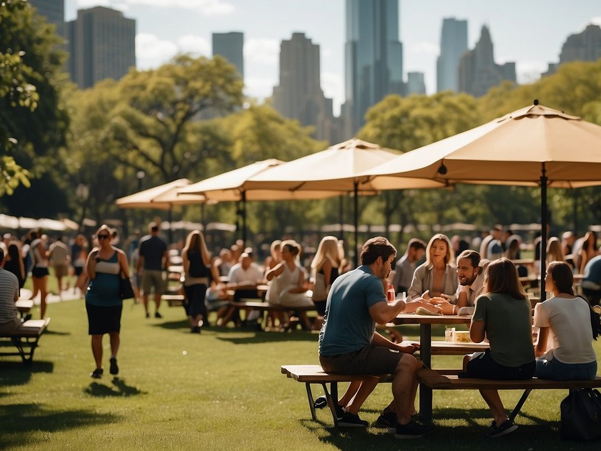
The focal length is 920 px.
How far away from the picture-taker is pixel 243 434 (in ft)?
25.7

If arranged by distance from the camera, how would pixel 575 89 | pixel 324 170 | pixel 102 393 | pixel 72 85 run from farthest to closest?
pixel 72 85 → pixel 575 89 → pixel 324 170 → pixel 102 393

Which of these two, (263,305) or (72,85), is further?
(72,85)

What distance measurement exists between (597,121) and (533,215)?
30845mm

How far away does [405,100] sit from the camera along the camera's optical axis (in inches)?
2308

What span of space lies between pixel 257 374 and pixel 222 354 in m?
2.52

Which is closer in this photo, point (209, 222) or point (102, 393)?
point (102, 393)

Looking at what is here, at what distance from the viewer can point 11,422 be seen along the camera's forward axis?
338 inches

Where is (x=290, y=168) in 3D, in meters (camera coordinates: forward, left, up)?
(15.81, 0.17, 0.99)

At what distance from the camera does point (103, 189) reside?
2850 inches

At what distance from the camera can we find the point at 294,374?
7895mm

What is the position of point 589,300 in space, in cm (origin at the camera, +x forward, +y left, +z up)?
(2027, -642, -166)

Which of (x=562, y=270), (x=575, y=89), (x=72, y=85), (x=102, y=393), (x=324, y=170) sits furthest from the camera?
(x=72, y=85)

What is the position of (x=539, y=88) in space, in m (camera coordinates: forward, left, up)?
(62.67, -16.36, 9.37)

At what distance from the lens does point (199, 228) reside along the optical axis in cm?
7257

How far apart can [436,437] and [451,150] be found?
265 centimetres

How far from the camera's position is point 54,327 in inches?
750

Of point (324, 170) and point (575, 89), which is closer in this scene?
point (324, 170)

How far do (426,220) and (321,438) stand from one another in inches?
2319

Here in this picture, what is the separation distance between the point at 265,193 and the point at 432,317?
44.9 ft

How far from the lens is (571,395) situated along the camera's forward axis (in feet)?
24.3

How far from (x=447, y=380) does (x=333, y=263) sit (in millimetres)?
5682

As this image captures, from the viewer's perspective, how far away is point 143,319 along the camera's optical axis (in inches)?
825
